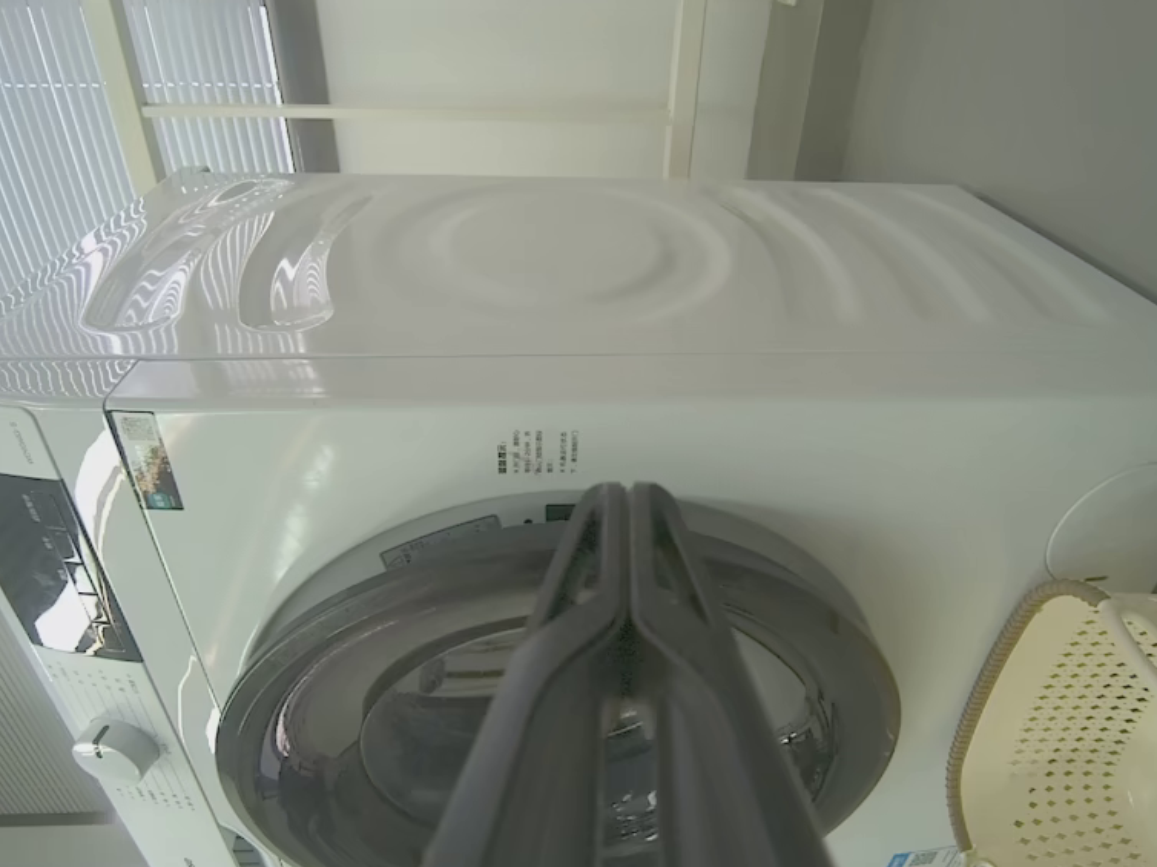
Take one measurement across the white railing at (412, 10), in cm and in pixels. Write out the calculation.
True span ≈ 99.6 cm
Opposite edges: (83, 10), (706, 10)
Apparent span = 706 − 83 = 623 px
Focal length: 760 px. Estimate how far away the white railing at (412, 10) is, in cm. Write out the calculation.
Distance = focal length × true span ÷ apparent span = 760 × 99.6 ÷ 623 = 121.5 cm
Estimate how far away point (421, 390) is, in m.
0.446
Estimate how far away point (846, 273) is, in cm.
62.6
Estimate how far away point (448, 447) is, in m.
0.448
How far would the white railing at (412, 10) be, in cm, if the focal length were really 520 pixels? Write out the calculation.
Distance = focal length × true span ÷ apparent span = 520 × 99.6 ÷ 623 = 83.1 cm
